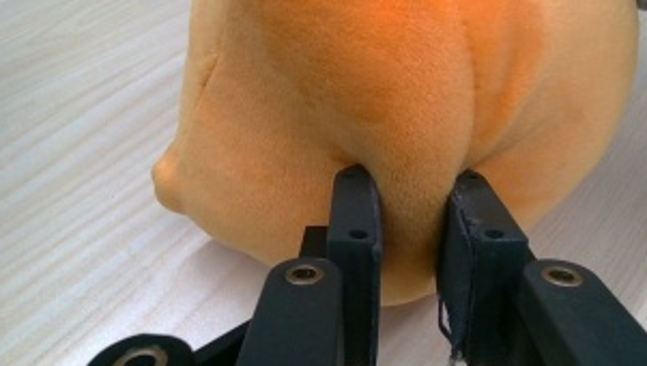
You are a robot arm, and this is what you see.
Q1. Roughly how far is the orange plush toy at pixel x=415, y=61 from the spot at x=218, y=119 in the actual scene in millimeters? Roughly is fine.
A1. The Euclidean distance from the orange plush toy at pixel x=415, y=61 to the spot at x=218, y=119 measures 46 millimeters.

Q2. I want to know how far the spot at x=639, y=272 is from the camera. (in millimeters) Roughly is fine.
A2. The spot at x=639, y=272 sits 150 millimeters from the camera.

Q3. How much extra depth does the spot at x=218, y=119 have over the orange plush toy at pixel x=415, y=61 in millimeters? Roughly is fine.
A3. Subtracting the depth of the orange plush toy at pixel x=415, y=61 from that of the spot at x=218, y=119 gives 24 millimeters.

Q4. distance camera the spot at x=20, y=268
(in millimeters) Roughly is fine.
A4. Looking through the camera, the spot at x=20, y=268 is about 169 millimeters away.

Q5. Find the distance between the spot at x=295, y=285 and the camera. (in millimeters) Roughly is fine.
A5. The camera sees the spot at x=295, y=285 at a depth of 67 millimeters.

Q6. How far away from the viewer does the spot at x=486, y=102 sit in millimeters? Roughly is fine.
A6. The photo places the spot at x=486, y=102 at a depth of 84 millimeters.

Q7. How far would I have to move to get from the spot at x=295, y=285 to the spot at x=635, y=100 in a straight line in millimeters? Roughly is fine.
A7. The direct distance between the spot at x=295, y=285 and the spot at x=635, y=100 works out to 204 millimeters.

